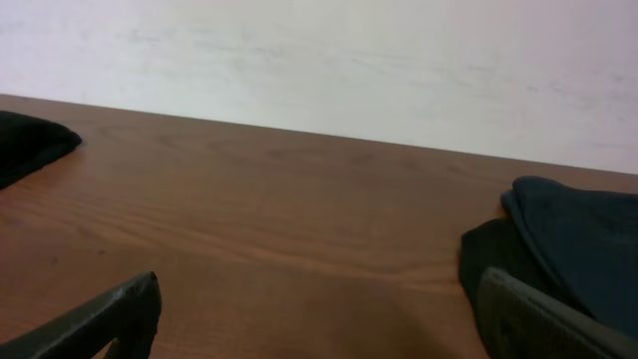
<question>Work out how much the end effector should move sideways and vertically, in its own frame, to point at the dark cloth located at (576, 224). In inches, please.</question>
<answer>right 11.0 in; down 4.7 in</answer>
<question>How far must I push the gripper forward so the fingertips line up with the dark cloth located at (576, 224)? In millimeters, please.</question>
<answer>225 mm</answer>
